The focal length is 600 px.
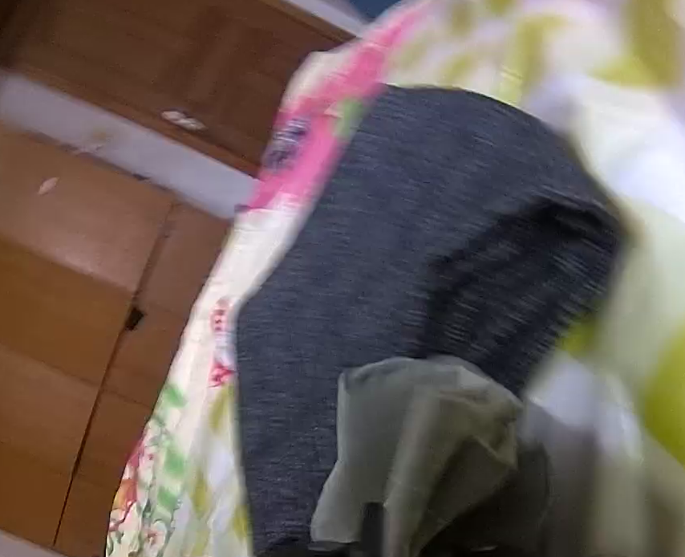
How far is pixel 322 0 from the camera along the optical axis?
293.0 centimetres

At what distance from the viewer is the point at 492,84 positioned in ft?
1.23

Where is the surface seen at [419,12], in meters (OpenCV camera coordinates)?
(0.095, -0.368, 0.757)

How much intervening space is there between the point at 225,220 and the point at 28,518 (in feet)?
5.30

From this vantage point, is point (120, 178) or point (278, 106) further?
point (278, 106)

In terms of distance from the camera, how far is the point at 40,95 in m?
2.68

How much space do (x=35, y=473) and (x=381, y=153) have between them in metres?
2.55

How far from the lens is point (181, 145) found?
288.7 centimetres

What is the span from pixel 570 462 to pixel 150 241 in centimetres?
239.1

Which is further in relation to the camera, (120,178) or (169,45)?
(169,45)

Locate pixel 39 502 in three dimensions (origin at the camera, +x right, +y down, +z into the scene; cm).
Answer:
(-139.5, 93.8, 230.7)

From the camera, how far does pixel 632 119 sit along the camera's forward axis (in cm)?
20.6

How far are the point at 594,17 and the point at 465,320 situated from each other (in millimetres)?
179

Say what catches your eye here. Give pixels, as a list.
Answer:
- pants (424,446)

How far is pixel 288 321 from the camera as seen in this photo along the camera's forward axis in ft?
1.13

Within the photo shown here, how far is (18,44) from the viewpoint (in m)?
2.62

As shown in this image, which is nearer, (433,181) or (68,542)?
(433,181)

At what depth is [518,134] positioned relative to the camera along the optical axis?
0.861ft
